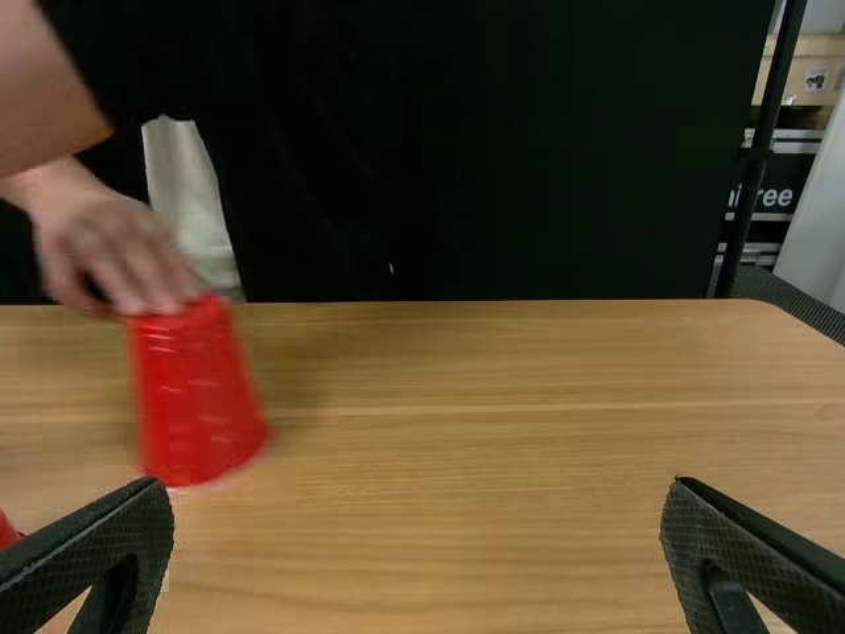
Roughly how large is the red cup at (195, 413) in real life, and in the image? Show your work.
Physical size ≈ 11.7 cm
Edge pixels: (168, 318), (214, 479)
Apparent size = √((214 − 168)² + (479 − 318)²) = 167 px
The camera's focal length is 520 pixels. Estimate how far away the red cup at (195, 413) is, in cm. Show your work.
Depth = focal length × physical size ÷ apparent size = 520 × 11.7 ÷ 167 = 36.4 cm
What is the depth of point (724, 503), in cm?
7.7
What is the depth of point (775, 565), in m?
0.065
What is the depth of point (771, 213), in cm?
219.2
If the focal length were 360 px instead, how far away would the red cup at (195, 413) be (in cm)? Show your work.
Depth = focal length × physical size ÷ apparent size = 360 × 11.7 ÷ 167 = 25.2 cm
